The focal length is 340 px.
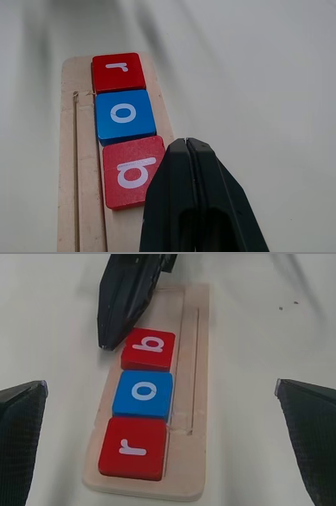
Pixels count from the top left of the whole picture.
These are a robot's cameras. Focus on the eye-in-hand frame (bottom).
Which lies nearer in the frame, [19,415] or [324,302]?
[19,415]

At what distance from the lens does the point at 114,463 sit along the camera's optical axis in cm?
17.0

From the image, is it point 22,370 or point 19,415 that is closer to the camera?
point 19,415

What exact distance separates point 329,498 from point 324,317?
0.205 m

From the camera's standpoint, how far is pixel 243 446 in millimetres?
192

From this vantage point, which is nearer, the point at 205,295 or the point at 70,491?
the point at 70,491

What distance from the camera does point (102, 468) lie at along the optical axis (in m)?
0.169

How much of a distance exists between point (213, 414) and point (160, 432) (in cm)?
3.9

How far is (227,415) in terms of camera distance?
20.4cm

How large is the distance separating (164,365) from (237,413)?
2.02 inches

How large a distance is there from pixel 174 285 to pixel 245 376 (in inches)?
4.16

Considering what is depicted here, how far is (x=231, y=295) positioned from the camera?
0.908 ft

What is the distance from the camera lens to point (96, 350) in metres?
0.230

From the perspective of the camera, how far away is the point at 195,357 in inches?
8.80

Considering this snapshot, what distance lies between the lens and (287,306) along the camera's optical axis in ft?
0.886

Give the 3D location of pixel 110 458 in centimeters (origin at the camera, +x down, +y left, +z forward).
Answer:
(4.0, 2.9, 17.1)

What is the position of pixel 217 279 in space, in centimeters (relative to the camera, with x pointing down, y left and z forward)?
(-8.6, -4.1, 29.1)
